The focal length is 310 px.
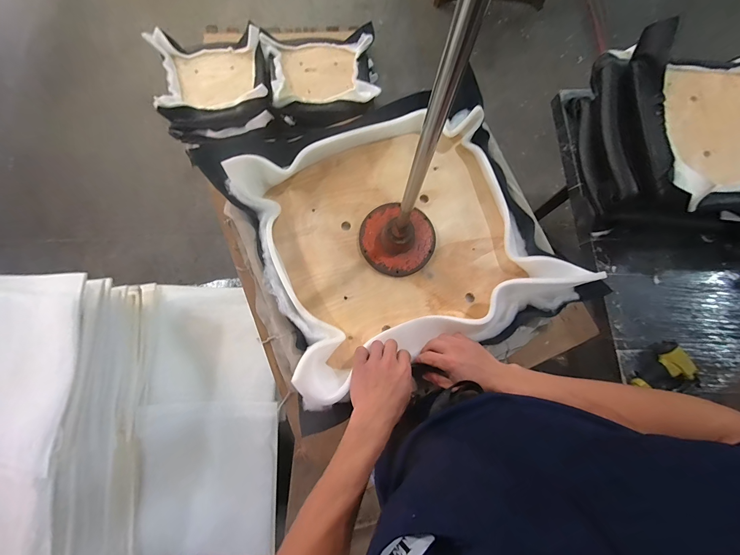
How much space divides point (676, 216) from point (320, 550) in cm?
123.4

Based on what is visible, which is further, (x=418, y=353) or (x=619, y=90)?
(x=619, y=90)

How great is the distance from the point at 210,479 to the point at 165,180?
1527 millimetres

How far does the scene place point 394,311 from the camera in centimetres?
57.8

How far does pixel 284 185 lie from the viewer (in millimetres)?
629

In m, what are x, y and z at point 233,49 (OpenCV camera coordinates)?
(-0.668, -1.116, 1.522)

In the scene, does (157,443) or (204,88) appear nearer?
(157,443)

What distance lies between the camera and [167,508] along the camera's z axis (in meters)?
1.21

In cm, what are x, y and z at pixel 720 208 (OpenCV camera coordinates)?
(92.3, -18.3, 81.9)

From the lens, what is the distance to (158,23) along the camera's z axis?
186.8cm

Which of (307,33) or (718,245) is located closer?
(718,245)

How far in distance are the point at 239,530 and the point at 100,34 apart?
8.736 ft

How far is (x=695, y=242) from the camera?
99.6 cm

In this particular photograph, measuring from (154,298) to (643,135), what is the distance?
179.8 cm

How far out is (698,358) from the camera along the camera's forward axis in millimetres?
905

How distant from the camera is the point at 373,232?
23.56 inches

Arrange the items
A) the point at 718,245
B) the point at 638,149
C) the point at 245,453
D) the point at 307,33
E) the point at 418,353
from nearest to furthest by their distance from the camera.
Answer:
the point at 418,353 → the point at 638,149 → the point at 718,245 → the point at 245,453 → the point at 307,33

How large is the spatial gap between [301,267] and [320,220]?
102mm

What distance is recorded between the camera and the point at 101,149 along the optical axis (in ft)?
5.78

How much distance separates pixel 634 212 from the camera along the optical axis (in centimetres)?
91.1

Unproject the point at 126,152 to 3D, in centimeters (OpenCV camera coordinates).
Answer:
(-139.0, -71.6, 177.4)

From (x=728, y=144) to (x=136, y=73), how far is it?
261.1 cm

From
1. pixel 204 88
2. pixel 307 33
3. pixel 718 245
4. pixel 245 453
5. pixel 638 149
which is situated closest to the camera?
pixel 638 149
